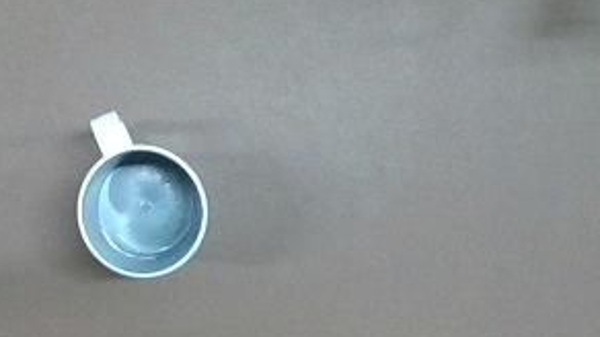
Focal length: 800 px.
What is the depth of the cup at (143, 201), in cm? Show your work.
Physical size ≈ 9.1 cm
Endpoints: (131, 277), (153, 147)
Apparent size = sqrt((153 - 131)^2 + (277 - 147)^2) = 132 px
Distance from the camera = focal length * physical size / apparent size = 800 * 9.1 / 132 = 55.2 cm
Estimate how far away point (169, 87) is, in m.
0.576
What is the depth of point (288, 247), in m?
0.597
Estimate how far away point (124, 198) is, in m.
0.577
